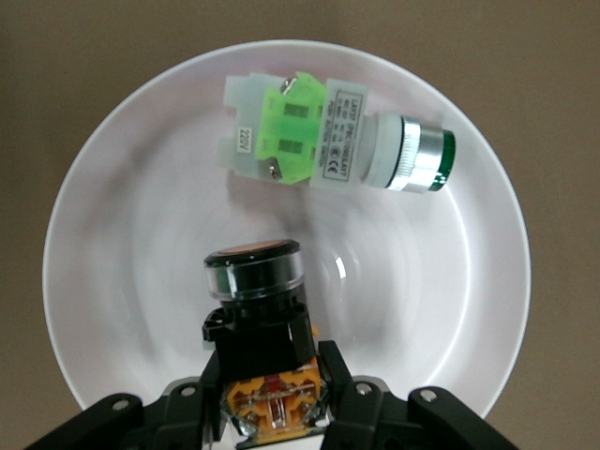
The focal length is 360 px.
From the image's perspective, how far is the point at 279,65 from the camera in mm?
133

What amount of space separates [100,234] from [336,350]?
0.106m

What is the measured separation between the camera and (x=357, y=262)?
0.505 feet

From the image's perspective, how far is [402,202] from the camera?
0.492 ft

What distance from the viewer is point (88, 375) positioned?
0.472ft

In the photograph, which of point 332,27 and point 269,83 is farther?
point 332,27

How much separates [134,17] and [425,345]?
0.595 feet

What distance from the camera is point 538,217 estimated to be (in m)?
0.156

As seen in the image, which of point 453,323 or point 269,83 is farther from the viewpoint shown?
point 453,323

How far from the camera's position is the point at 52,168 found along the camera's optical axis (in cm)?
14.8

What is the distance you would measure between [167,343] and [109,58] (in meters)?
0.120

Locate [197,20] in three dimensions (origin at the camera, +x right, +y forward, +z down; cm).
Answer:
(-4.2, 14.4, -8.3)

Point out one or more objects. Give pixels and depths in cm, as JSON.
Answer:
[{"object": "shallow pale pink round plate", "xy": [122, 243], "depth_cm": 14.9}]

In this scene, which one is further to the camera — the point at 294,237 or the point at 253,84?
the point at 294,237

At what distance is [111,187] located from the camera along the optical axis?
0.468 ft

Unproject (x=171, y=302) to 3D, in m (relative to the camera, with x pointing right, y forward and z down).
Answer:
(-0.056, 0.154, 0.032)

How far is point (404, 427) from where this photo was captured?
10.2 cm

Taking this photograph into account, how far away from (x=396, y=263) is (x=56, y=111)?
0.153 m
